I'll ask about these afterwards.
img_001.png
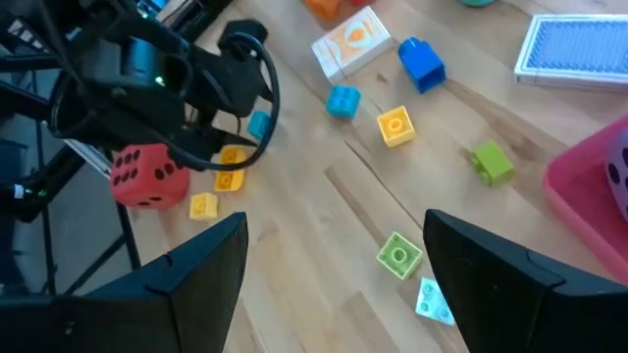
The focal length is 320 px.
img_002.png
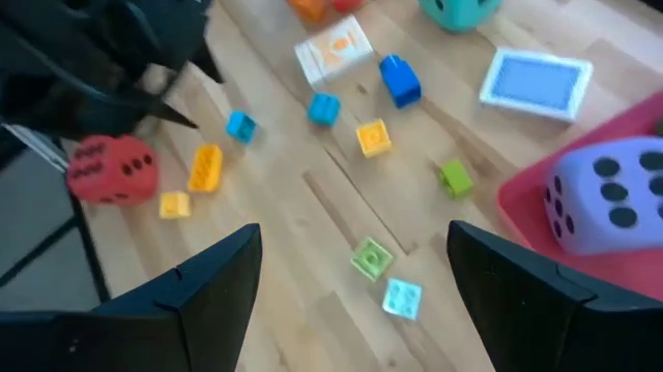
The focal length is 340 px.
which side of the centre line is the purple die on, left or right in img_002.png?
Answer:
Right.
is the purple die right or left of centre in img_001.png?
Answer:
Right.
